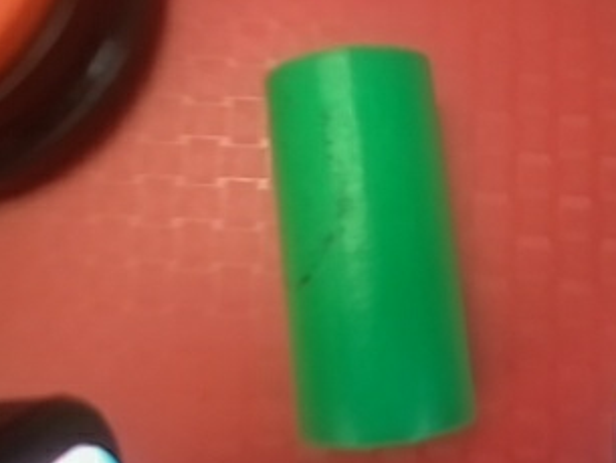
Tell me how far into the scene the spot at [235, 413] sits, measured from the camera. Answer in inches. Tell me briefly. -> Maybe 5.2 in.
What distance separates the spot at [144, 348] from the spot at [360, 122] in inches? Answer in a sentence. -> That's roughly 2.5 in.
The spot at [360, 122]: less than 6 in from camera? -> Yes.
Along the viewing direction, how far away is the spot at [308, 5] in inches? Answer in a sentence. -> I'd say 5.5 in.
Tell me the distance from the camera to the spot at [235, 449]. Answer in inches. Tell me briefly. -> About 5.2 in.
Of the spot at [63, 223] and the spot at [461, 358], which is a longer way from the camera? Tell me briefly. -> Farther: the spot at [63, 223]
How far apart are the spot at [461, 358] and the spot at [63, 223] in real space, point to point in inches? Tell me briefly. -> Around 3.3 in, point to point.
